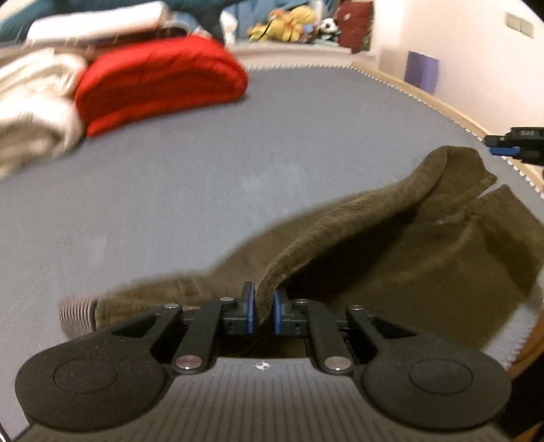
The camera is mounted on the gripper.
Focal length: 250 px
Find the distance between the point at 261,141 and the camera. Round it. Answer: 63cm
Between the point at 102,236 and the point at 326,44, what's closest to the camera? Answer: the point at 102,236
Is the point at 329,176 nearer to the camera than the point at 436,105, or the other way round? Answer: the point at 329,176
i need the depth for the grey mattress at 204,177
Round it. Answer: 52cm
